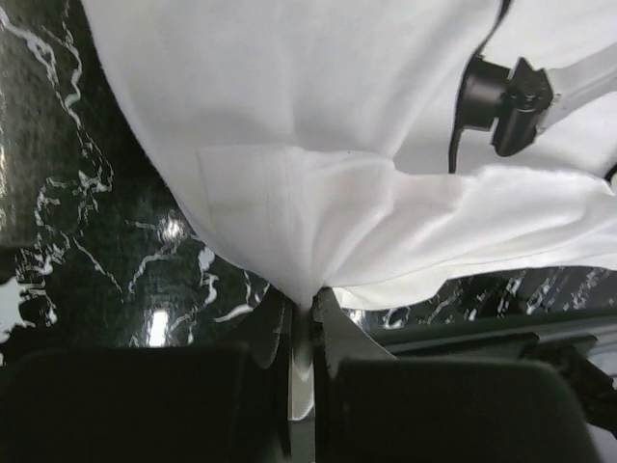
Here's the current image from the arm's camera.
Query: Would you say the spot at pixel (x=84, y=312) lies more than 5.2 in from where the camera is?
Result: Yes.
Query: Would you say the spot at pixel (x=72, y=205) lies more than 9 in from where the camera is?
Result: No.
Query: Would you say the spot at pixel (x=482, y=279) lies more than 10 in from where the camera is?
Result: Yes.
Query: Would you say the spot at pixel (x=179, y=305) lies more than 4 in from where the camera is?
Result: Yes.
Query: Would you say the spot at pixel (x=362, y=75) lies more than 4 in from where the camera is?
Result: Yes.
